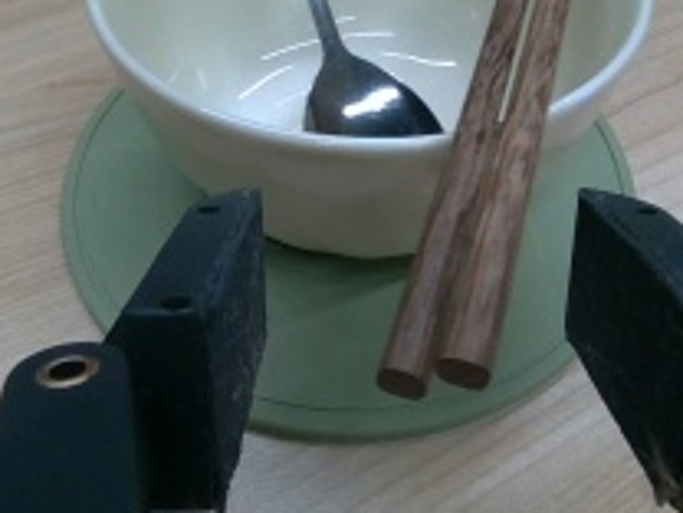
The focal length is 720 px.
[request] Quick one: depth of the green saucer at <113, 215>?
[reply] ~19.4 cm
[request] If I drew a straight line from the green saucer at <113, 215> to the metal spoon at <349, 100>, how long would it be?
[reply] ~7.2 cm
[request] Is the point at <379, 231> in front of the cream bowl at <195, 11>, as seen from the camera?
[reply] Yes
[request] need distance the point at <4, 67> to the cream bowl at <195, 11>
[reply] ~8.6 cm
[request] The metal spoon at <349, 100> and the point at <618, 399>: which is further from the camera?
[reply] The metal spoon at <349, 100>
